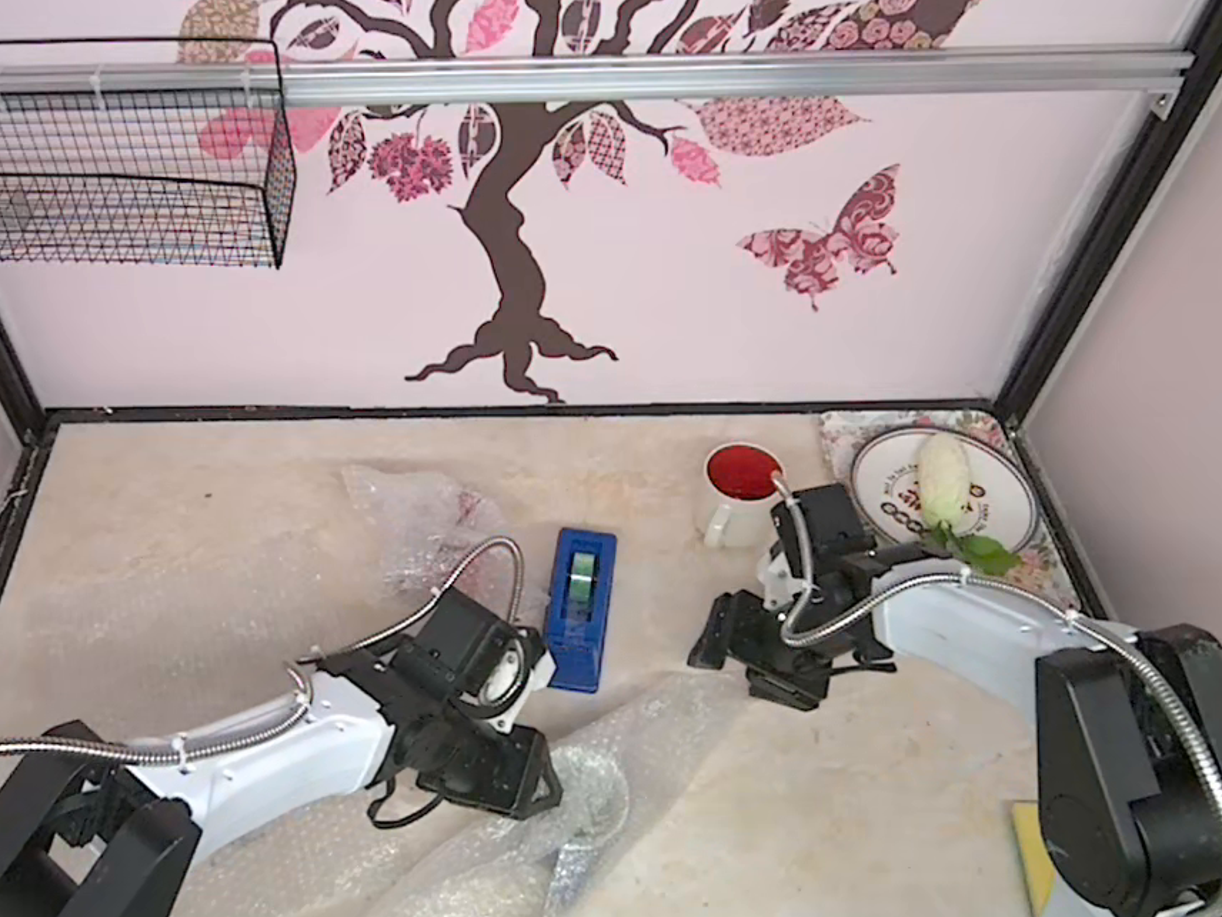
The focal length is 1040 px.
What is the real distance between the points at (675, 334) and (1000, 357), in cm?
40.6
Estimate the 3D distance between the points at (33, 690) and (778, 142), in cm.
90.8
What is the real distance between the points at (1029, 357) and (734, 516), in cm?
45.1
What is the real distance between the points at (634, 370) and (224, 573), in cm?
53.0
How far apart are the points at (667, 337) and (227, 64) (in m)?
0.566
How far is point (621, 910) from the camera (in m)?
0.862
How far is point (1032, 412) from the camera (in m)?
1.249
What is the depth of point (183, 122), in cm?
94.1
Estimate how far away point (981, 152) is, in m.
1.048
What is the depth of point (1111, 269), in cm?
108.7
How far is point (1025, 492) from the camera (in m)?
1.126
